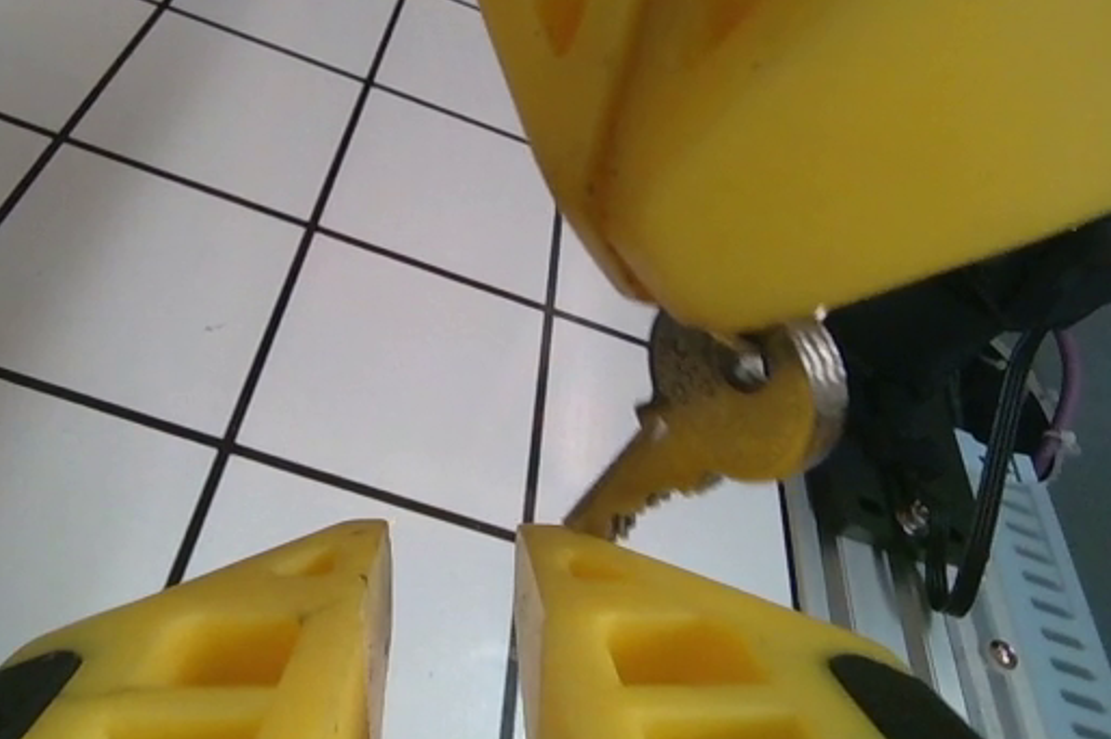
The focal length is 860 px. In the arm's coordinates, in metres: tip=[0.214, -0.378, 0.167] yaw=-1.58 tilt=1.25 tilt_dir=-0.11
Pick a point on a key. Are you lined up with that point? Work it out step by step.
Key: pixel (755, 411)
Spot straight below the gripper: (453, 564)
Gap right in the picture: about 0.010 m
Gap up in the picture: about -0.005 m, ignoring height (the point only appears above the landing spot because of the viewpoint)
Picture right, in the arm's axes = (cos(yaw), sin(yaw)) = (cos(-1.58), sin(-1.58)) = (-0.009, -1.000)
Picture up, in the arm's axes = (-sin(yaw), cos(yaw)) = (1.000, -0.009)
Move = gap right * picture right + gap up * picture up = 0.010 * (-0.009, -1.000) + (-0.005) * (1.000, -0.009) = (-0.005, -0.010) m
New position = tip + move = (0.214, -0.378) + (-0.005, -0.010) = (0.209, -0.388) m
Distance to move = sqrt((-0.005)^2 + (-0.010)^2) = 0.011 m
Lined up (within 0.02 m)? 0.011 < 0.02, so yes
